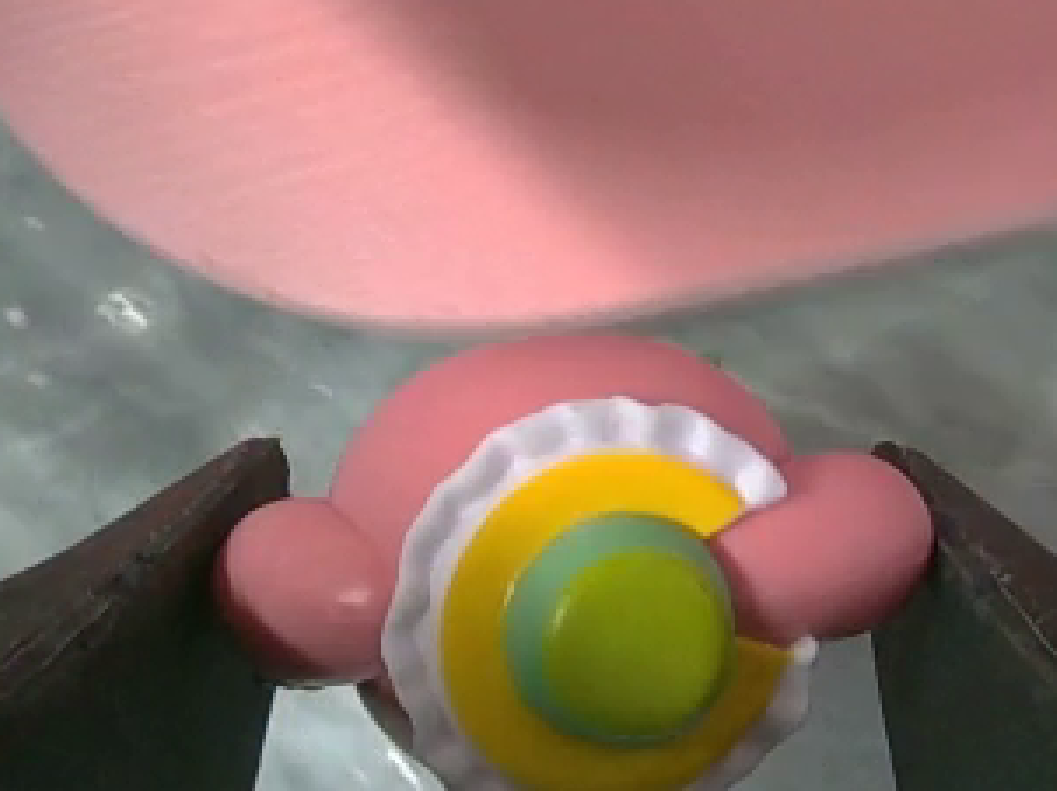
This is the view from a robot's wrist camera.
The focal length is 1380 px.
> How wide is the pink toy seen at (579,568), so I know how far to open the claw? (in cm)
Edge to edge, the pink toy seen at (579,568) spans 4.1 cm.
